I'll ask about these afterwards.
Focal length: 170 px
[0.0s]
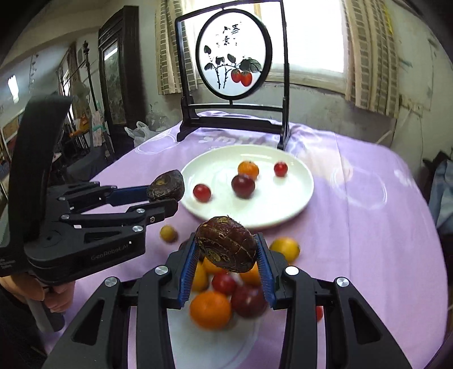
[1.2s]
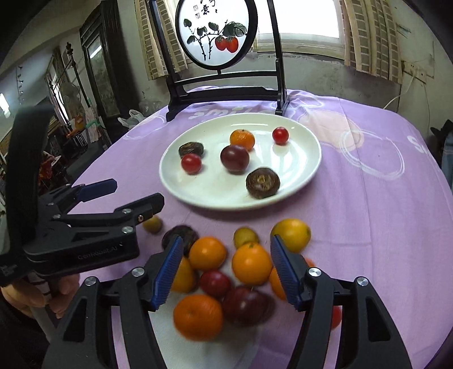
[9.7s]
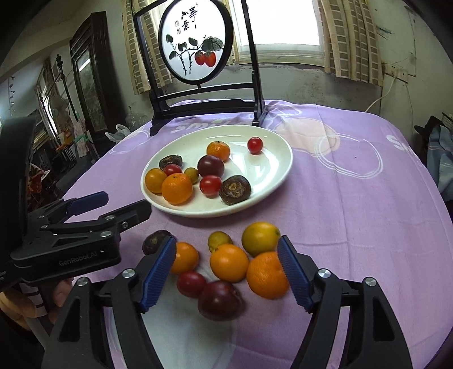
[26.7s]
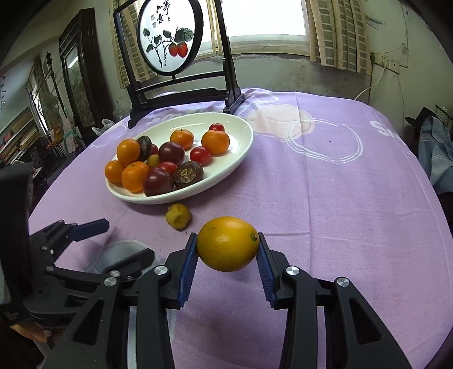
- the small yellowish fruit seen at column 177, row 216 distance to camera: 0.18 metres
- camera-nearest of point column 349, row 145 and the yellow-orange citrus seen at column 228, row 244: The yellow-orange citrus seen at column 228, row 244
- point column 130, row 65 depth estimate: 0.39 metres
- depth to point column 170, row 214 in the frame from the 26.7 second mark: 0.18 metres
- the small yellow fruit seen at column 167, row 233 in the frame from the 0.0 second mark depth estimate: 0.25 metres
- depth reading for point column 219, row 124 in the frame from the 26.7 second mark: 0.29 metres
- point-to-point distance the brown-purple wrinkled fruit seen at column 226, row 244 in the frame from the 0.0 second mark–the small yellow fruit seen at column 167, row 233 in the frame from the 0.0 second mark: 0.18 metres
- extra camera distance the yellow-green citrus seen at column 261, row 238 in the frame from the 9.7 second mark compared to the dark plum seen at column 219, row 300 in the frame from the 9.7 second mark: 0.04 metres
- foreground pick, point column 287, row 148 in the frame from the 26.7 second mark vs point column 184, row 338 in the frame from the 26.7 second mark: Point column 184, row 338 in the frame from the 26.7 second mark
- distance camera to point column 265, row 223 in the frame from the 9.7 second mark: 0.17 metres
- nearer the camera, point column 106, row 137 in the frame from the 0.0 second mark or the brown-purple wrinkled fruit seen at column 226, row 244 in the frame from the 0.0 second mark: The brown-purple wrinkled fruit seen at column 226, row 244 in the frame from the 0.0 second mark
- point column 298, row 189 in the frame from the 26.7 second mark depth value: 0.20 metres
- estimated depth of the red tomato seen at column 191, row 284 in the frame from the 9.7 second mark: 0.15 metres
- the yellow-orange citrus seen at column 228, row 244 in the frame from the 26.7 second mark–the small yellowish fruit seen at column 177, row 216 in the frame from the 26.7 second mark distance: 0.10 metres
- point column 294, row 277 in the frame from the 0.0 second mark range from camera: 0.07 metres
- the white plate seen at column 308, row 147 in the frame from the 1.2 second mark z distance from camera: 0.25 metres
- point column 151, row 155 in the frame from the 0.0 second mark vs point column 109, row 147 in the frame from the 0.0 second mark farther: Point column 109, row 147 in the frame from the 0.0 second mark
